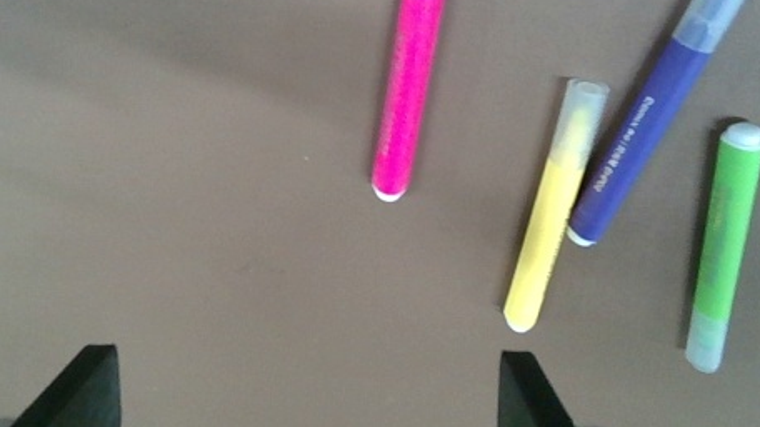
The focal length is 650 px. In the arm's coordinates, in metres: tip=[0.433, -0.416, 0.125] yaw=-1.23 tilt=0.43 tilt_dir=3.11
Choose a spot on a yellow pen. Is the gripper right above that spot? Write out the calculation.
Yellow pen: at (552, 205)
Spot straight below the gripper: (372, 148)
Error right in the picture ≈ 0.077 m
Error up in the picture ≈ -0.022 m
Picture right, in the arm's axes = (cos(yaw), sin(yaw)) = (cos(-1.23), sin(-1.23)) = (0.334, -0.942)
Picture up, in the arm's axes = (-sin(yaw), cos(yaw)) = (0.942, 0.334)
Move = error right · picture right + error up · picture up = 0.077 · (0.334, -0.942) + (-0.022) · (0.942, 0.334) = (0.005, -0.080) m
New position = tip + move = (0.433, -0.416) + (0.005, -0.080) = (0.438, -0.496) m
Length of the move = √(0.005² + (-0.080)²) = 0.080 m
Lined up (within 0.02 m)? 0.080 ≥ 0.02, so no
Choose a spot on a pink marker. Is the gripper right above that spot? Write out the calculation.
Pink marker: at (410, 64)
Spot straight below the gripper: (372, 148)
Error right in the picture ≈ 0.016 m
Error up in the picture ≈ 0.041 m
Picture right, in the arm's axes = (cos(yaw), sin(yaw)) = (cos(-1.23), sin(-1.23)) = (0.334, -0.942)
Picture up, in the arm's axes = (-sin(yaw), cos(yaw)) = (0.942, 0.334)
Move = error right · picture right + error up · picture up = 0.016 · (0.334, -0.942) + 0.041 · (0.942, 0.334) = (0.044, -0.001) m
New position = tip + move = (0.433, -0.416) + (0.044, -0.001) = (0.477, -0.417) m
Length of the move = √(0.044² + (-0.001)²) = 0.044 m
Lined up (within 0.02 m)? 0.044 ≥ 0.02, so no
